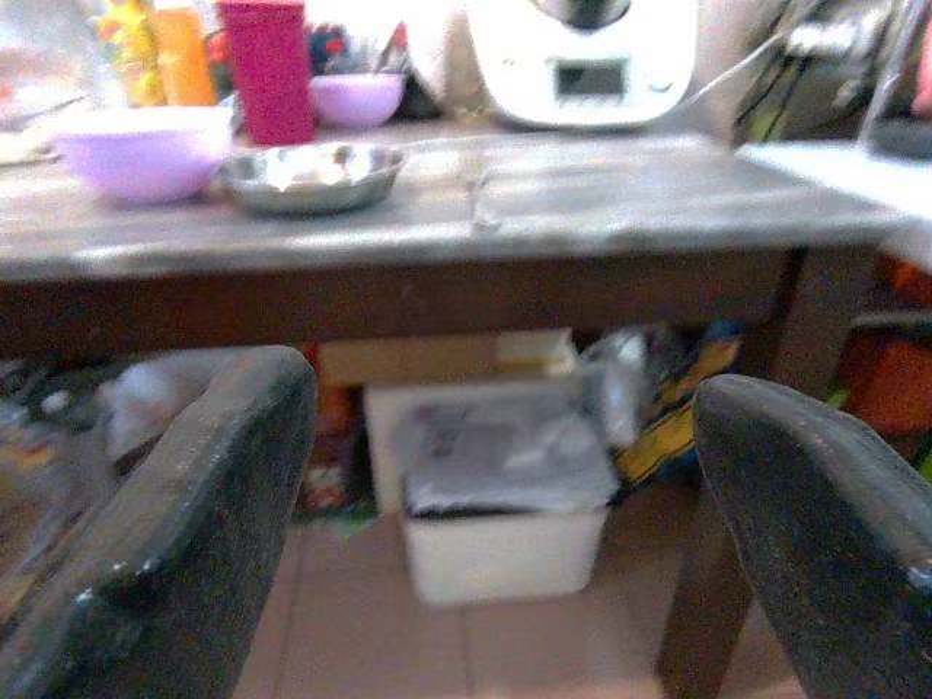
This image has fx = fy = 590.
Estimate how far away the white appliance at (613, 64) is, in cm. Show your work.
Real size ≈ 27.7 cm
Edges: (479, 64), (693, 64)
Size in the image = 693 − 479 = 214 px
Distance from the camera = focal length × real size / size in the image = 590 × 27.7 / 214 = 76.4 cm
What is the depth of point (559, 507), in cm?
86.8
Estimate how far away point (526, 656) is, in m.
0.888
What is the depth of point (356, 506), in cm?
114.4
